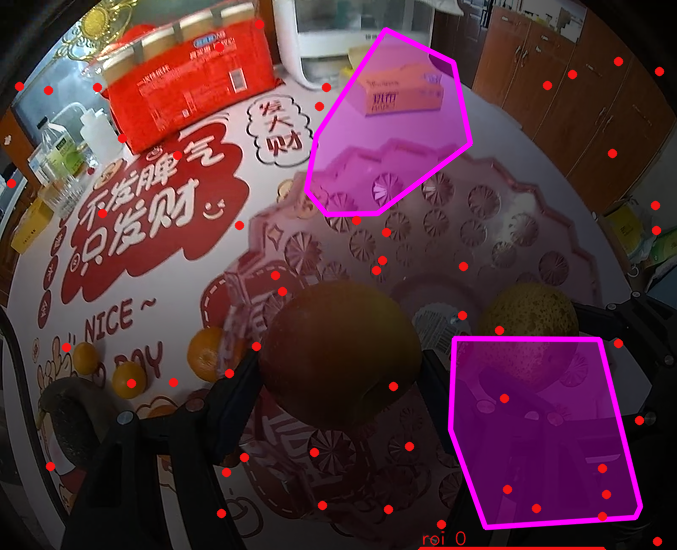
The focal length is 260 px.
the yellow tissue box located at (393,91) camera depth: 0.266 m
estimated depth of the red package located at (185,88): 0.259 m
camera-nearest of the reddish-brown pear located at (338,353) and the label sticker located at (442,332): the reddish-brown pear
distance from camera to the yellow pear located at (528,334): 0.100 m
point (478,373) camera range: 0.168 m
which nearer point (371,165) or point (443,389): point (443,389)
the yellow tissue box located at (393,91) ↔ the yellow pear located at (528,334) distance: 0.328 m
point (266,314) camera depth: 0.140 m
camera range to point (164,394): 0.168 m
